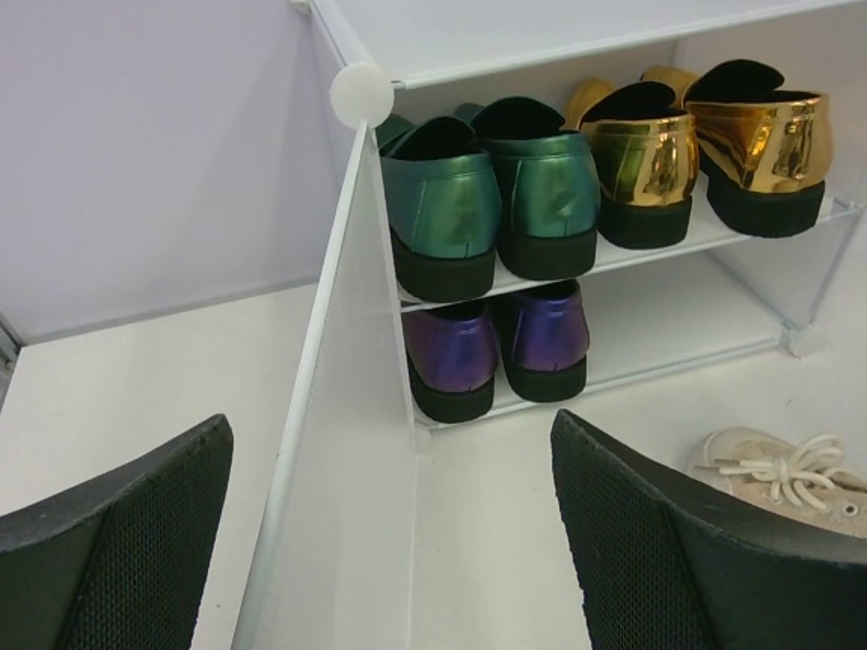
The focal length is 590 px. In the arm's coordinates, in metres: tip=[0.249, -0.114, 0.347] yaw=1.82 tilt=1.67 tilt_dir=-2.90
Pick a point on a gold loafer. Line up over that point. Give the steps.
Gold loafer: pixel (765, 136)
Where the gripper would land: below the picture
Offset right in the picture ≈ 0.271 m
Offset up in the picture ≈ 0.330 m
Picture right, in the arm's axes = (cos(yaw), sin(yaw)) = (cos(1.82), sin(1.82)) = (-0.247, 0.969)
Picture up, in the arm's axes = (-sin(yaw), cos(yaw)) = (-0.969, -0.247)
Move = offset right · picture right + offset up · picture up = 0.271 · (-0.247, 0.969) + 0.330 · (-0.969, -0.247) = (-0.387, 0.181) m
Target = tip + move = (0.249, -0.114) + (-0.387, 0.181) = (-0.138, 0.067) m
Distance to move = √((-0.387)² + 0.181²) = 0.427 m
Already lined up (within 0.02 m)? 0.427 ≥ 0.02, so no
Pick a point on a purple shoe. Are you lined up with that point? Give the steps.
Purple shoe: pixel (540, 321)
Where the gripper would land: below the picture
Offset right in the picture ≈ 0.106 m
Offset up in the picture ≈ 0.287 m
Picture right, in the arm's axes = (cos(yaw), sin(yaw)) = (cos(1.82), sin(1.82)) = (-0.247, 0.969)
Picture up, in the arm's axes = (-sin(yaw), cos(yaw)) = (-0.969, -0.247)
Move = offset right · picture right + offset up · picture up = 0.106 · (-0.247, 0.969) + 0.287 · (-0.969, -0.247) = (-0.304, 0.032) m
Target = tip + move = (0.249, -0.114) + (-0.304, 0.032) = (-0.055, -0.082) m
Distance to move = √((-0.304)² + 0.032²) = 0.306 m
Lined up (within 0.02 m)? 0.306 ≥ 0.02, so no
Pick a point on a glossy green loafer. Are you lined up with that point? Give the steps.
Glossy green loafer: pixel (442, 198)
Where the gripper would land: below the picture
Offset right in the picture ≈ 0.026 m
Offset up in the picture ≈ 0.270 m
Picture right, in the arm's axes = (cos(yaw), sin(yaw)) = (cos(1.82), sin(1.82)) = (-0.247, 0.969)
Picture up, in the arm's axes = (-sin(yaw), cos(yaw)) = (-0.969, -0.247)
Move = offset right · picture right + offset up · picture up = 0.026 · (-0.247, 0.969) + 0.270 · (-0.969, -0.247) = (-0.268, -0.041) m
Target = tip + move = (0.249, -0.114) + (-0.268, -0.041) = (-0.019, -0.155) m
Distance to move = √((-0.268)² + (-0.041)²) = 0.271 m
Lined up (within 0.02 m)? 0.271 ≥ 0.02, so no
